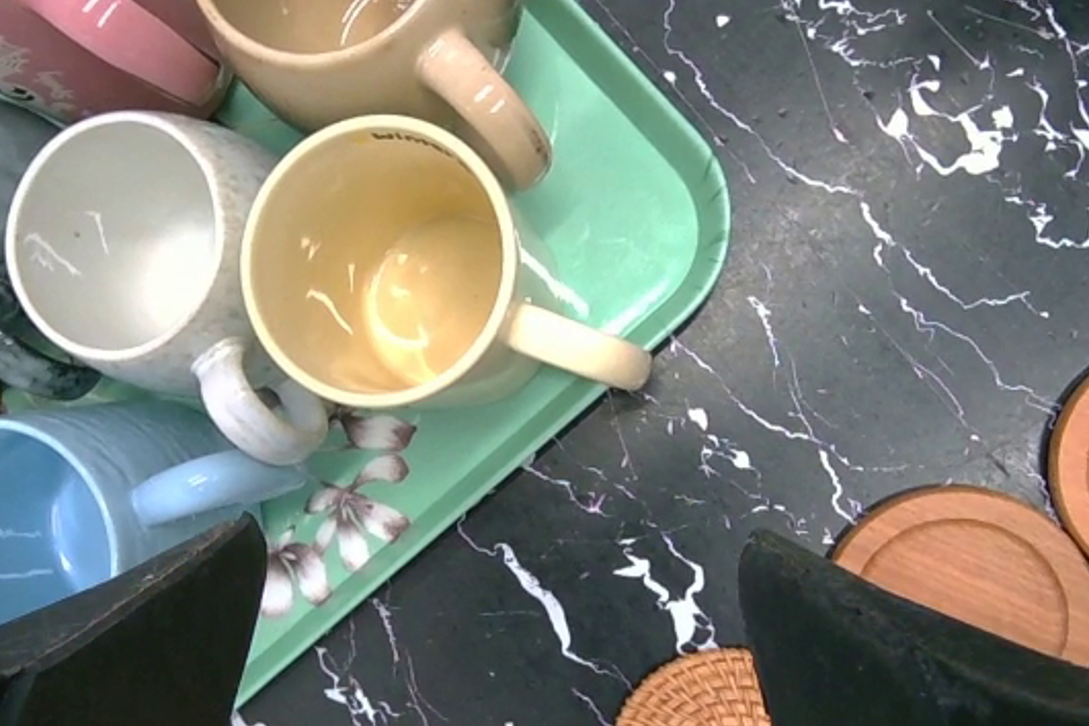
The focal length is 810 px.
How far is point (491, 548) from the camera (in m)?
0.320
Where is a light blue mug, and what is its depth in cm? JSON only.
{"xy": [17, 511], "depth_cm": 31.5}
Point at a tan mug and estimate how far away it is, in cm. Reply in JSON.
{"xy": [394, 275], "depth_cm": 30.9}
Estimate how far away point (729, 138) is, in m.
0.295
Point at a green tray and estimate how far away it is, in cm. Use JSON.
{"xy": [632, 208], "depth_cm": 30.0}
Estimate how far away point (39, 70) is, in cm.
25.8
